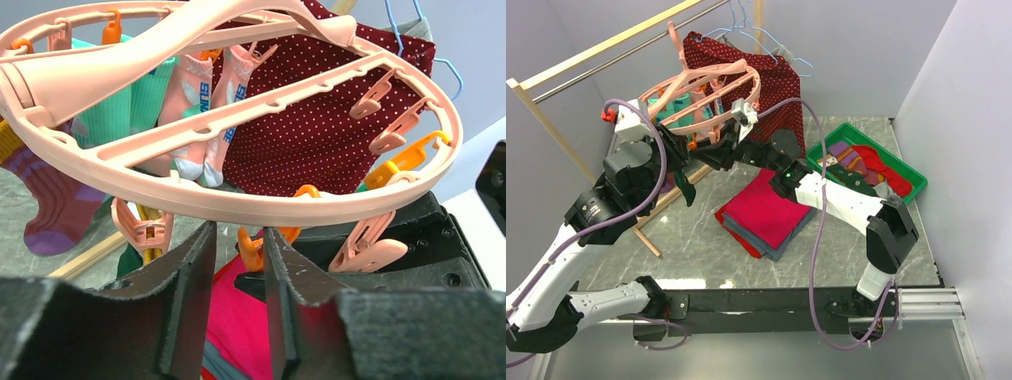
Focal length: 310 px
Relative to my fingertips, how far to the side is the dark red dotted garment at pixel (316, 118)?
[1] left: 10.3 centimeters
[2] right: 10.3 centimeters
2
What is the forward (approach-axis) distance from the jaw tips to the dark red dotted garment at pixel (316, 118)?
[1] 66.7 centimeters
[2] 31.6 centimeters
2
